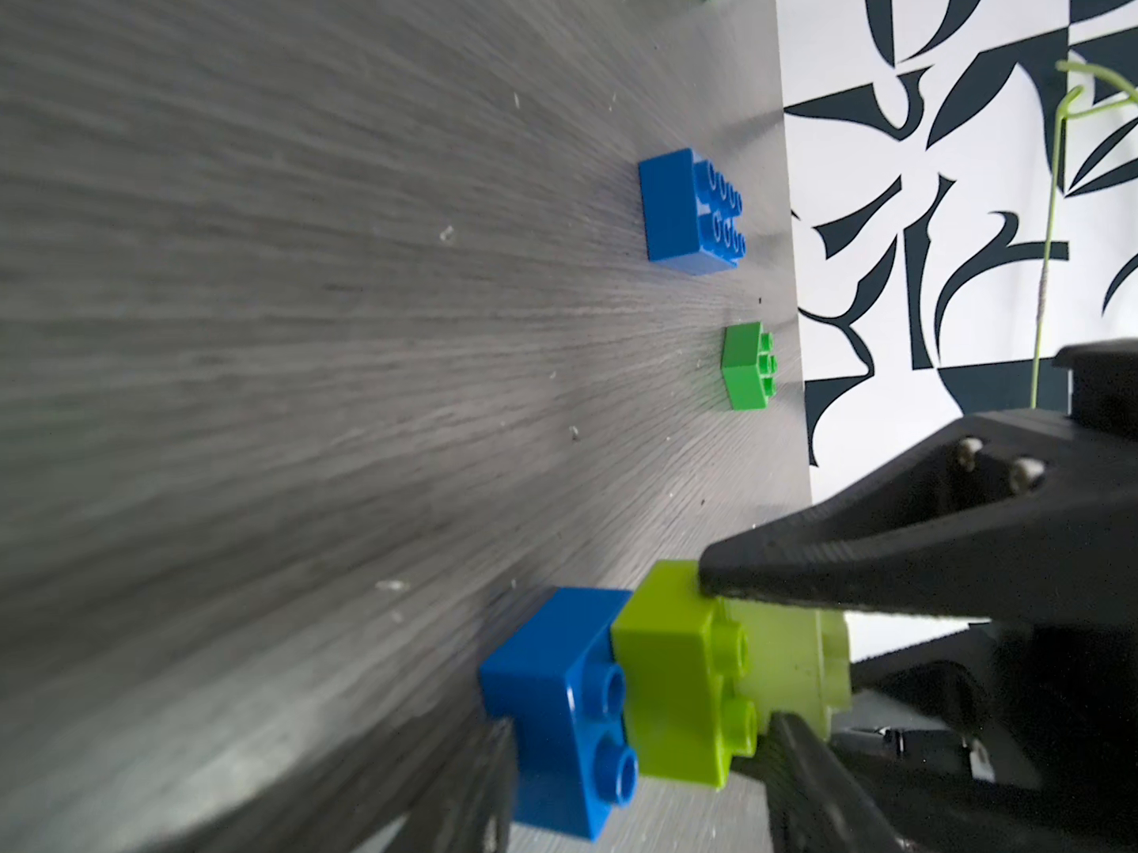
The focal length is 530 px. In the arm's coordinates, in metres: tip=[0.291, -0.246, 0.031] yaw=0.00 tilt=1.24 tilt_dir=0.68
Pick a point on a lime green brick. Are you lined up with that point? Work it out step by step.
Lime green brick: pixel (678, 672)
Spot straight below the gripper: (629, 746)
Offset right in the image ≈ 0.001 m
Offset up in the image ≈ 0.012 m
Image right, in the arm's axes = (cos(yaw), sin(yaw)) = (cos(0.00), sin(0.00)) = (1.000, 0.000)
Image up, in the arm's axes = (-sin(yaw), cos(yaw)) = (0.000, 1.000)
Move = offset right · image right + offset up · image up = 0.001 · (1.000, 0.000) + 0.012 · (0.000, 1.000) = (0.001, 0.012) m
Goal = tip + move = (0.291, -0.246) + (0.001, 0.012) = (0.292, -0.234) m
Distance to move = √(0.001² + 0.012²) = 0.012 m
Lined up (within 0.02 m)? 0.012 < 0.02, so yes
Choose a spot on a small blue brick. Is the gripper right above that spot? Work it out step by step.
Small blue brick: pixel (557, 705)
Spot straight below the gripper: (629, 746)
Offset right in the image ≈ -0.015 m
Offset up in the image ≈ 0.009 m
Image right, in the arm's axes = (cos(yaw), sin(yaw)) = (cos(0.00), sin(0.00)) = (1.000, 0.000)
Image up, in the arm's axes = (-sin(yaw), cos(yaw)) = (0.000, 1.000)
Move = offset right · image right + offset up · image up = -0.015 · (1.000, 0.000) + 0.009 · (0.000, 1.000) = (-0.015, 0.009) m
Goal = tip + move = (0.291, -0.246) + (-0.015, 0.009) = (0.276, -0.237) m
Distance to move = √((-0.015)² + 0.009²) = 0.017 m
Lined up (within 0.02 m)? 0.017 < 0.02, so yes
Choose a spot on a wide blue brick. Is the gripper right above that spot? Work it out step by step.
Wide blue brick: pixel (688, 213)
Spot straight below the gripper: (629, 746)
Offset right in the image ≈ 0.058 m
Offset up in the image ≈ 0.131 m
Image right, in the arm's axes = (cos(yaw), sin(yaw)) = (cos(0.00), sin(0.00)) = (1.000, 0.000)
Image up, in the arm's axes = (-sin(yaw), cos(yaw)) = (0.000, 1.000)
Move = offset right · image right + offset up · image up = 0.058 · (1.000, 0.000) + 0.131 · (0.000, 1.000) = (0.058, 0.131) m
Goal = tip + move = (0.291, -0.246) + (0.058, 0.131) = (0.349, -0.115) m
Distance to move = √(0.058² + 0.131²) = 0.143 m
Lined up (within 0.02 m)? 0.143 ≥ 0.02, so no
